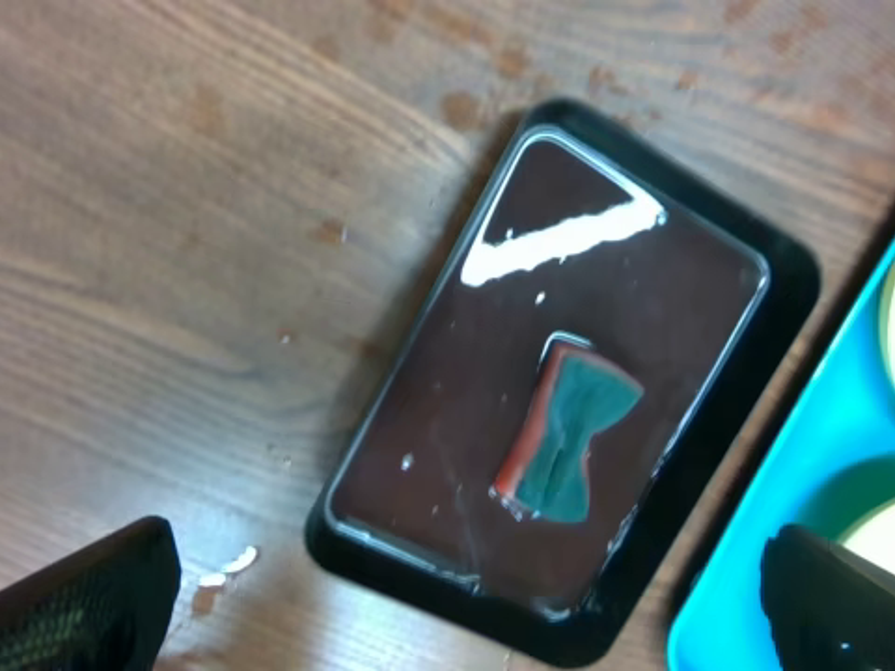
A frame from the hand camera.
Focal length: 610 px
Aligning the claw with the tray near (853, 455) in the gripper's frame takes 24.5 centimetres right and 16.6 centimetres down.
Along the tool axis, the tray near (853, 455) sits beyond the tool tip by 24.3 centimetres.
